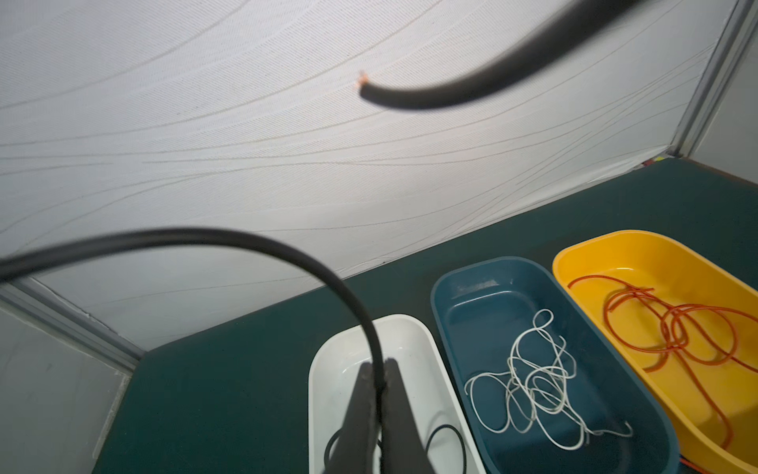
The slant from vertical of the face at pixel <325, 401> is 9 deg.
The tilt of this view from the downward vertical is 50 deg.
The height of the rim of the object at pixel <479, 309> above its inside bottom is 6 centimeters.
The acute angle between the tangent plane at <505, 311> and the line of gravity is 86 deg.
